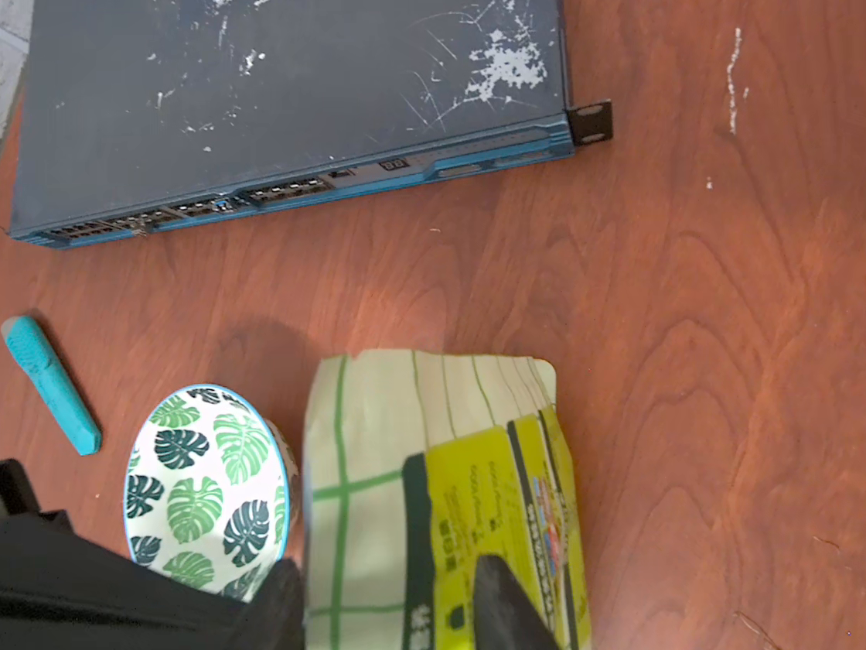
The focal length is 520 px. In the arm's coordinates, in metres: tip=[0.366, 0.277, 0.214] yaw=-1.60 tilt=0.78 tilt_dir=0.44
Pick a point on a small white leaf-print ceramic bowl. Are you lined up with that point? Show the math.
Small white leaf-print ceramic bowl: at (209, 477)
Where the gripper would land, going straight down: (397, 590)
Gap right in the picture ≈ -0.224 m
Gap up in the picture ≈ -0.010 m (measured in the arm's xy plane; from this camera angle, the point appears above the landing spot)
Picture right, in the arm's axes = (cos(yaw), sin(yaw)) = (cos(-1.60), sin(-1.60)) = (-0.029, -1.000)
Picture up, in the arm's axes = (-sin(yaw), cos(yaw)) = (1.000, -0.029)
Move = gap right × picture right + gap up × picture up = -0.224 × (-0.029, -1.000) + (-0.010) × (1.000, -0.029) = (-0.004, 0.224) m
Goal = tip + move = (0.366, 0.277) + (-0.004, 0.224) = (0.362, 0.501) m
Length of the move = √((-0.004)² + 0.224²) = 0.224 m
Lined up (within 0.02 m)? 0.224 ≥ 0.02, so no
